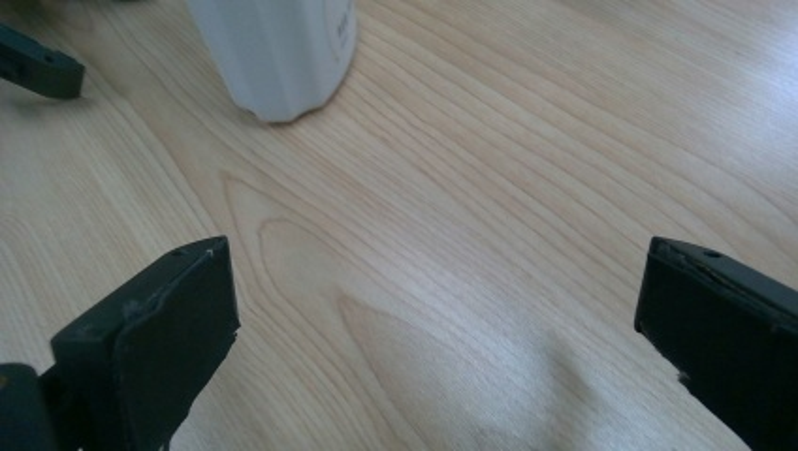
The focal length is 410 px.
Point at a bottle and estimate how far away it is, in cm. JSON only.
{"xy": [277, 42], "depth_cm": 14.5}
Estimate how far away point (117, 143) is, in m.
0.17
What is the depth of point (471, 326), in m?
0.13
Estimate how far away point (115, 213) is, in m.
0.16
